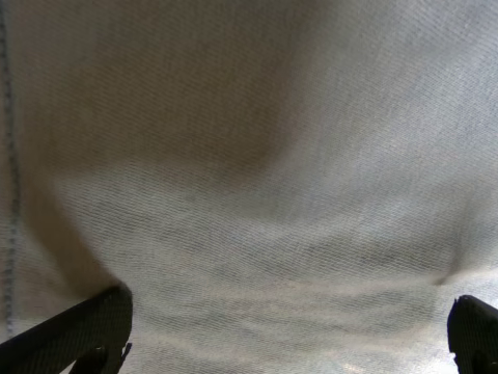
The cloth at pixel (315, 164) has a depth from the camera of 82 mm.
To aim directly at the cloth, the end effector must shift, in its own camera frame, up.
Measured sideways from the fingers, the position of the cloth is 7 mm to the right.
